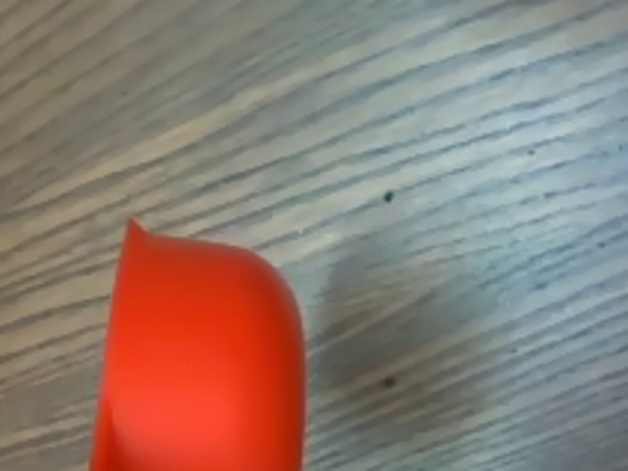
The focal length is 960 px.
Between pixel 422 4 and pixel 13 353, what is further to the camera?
pixel 13 353

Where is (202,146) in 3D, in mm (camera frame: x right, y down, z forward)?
(-34, -27, 289)

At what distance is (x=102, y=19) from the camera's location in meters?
0.300

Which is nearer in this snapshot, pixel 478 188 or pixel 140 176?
pixel 478 188

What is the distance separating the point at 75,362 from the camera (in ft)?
0.971

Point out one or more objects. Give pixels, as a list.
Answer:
- orange scoop (199, 416)

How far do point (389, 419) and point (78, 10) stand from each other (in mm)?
158

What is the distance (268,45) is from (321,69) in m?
0.018

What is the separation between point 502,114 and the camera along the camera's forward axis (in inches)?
10.60

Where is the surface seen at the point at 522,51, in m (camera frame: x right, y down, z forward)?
(0.053, -0.048, 0.269)

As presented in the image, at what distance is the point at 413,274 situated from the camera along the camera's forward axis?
0.894ft

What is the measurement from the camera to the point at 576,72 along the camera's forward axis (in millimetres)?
265

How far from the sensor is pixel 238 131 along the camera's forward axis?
28.7 centimetres

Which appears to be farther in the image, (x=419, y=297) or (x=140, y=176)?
(x=140, y=176)

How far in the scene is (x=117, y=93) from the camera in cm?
29.7

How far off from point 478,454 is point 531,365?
27 millimetres

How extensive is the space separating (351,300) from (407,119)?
5.2 centimetres

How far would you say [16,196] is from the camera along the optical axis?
0.304 m
